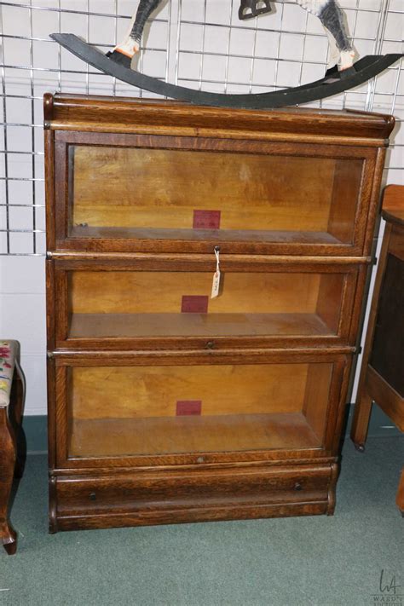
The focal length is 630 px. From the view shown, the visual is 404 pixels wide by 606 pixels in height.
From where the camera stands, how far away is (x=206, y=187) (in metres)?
1.88

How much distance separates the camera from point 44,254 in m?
2.11

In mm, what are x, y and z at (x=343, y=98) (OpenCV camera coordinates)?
(481, -693, 2141)

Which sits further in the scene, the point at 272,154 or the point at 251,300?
the point at 251,300

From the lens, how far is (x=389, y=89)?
7.18 feet

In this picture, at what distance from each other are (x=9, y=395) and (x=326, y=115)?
117 centimetres

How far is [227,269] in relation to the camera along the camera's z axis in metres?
1.76

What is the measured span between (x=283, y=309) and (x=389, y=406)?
20.4 inches

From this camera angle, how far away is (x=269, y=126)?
1645 millimetres

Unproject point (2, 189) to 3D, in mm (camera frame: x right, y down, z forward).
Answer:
(-633, -360, 2010)

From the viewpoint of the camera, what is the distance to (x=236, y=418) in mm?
2160

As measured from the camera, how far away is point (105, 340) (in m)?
1.76

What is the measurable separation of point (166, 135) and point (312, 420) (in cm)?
107

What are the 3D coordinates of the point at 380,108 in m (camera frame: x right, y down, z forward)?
(0.62, -0.68, 2.20)

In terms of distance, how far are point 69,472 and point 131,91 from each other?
1.19 metres

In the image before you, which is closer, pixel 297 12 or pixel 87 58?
pixel 87 58

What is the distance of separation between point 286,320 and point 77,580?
0.97 meters

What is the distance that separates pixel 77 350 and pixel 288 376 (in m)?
0.76

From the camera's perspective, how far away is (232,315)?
2.03 metres

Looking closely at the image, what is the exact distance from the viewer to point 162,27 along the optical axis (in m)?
1.97

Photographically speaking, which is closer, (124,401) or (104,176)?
(104,176)
